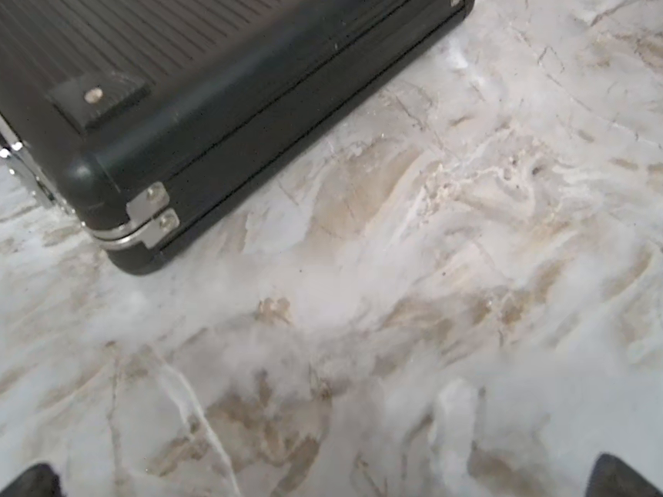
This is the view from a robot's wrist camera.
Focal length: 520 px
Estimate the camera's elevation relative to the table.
170 millimetres.
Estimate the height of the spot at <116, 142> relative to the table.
61 millimetres.
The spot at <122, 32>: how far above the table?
61 millimetres.
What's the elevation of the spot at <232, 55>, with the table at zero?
61 millimetres.
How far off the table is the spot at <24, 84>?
63 millimetres.
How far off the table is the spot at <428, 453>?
0 millimetres.
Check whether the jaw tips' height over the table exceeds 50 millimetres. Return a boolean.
True.
